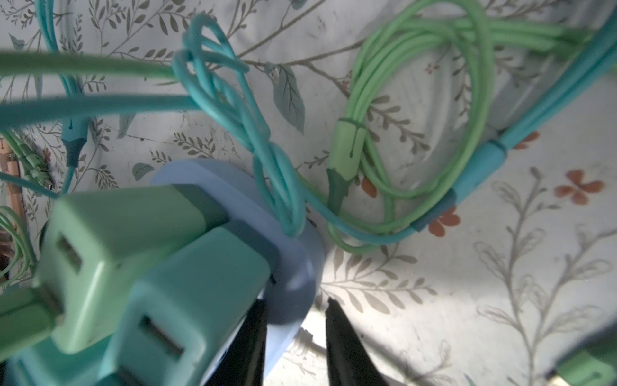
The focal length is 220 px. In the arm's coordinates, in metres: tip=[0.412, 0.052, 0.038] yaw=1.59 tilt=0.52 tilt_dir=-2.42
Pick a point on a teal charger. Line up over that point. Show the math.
Teal charger: at (157, 354)
Spot straight below the gripper: (295, 311)
Offset right in the image: about -0.016 m
Offset up in the image: about 0.017 m, after correcting for the viewing angle (in raw pixels, the point is below the landing spot)
Image right, in the arm's axes = (cos(yaw), sin(yaw)) = (cos(1.59), sin(1.59)) = (-0.019, 1.000)
Image up, in the arm's axes = (-sin(yaw), cos(yaw)) = (-1.000, -0.019)
Move = offset right * image right + offset up * image up = -0.016 * (-0.019, 1.000) + 0.017 * (-1.000, -0.019) = (-0.017, -0.016) m
Target = tip + move = (0.412, 0.052) + (-0.017, -0.016) = (0.395, 0.036) m
Distance to move = sqrt((-0.017)^2 + (-0.016)^2) = 0.023 m
Lined up already (within 0.02 m)? 0.023 >= 0.02, so no
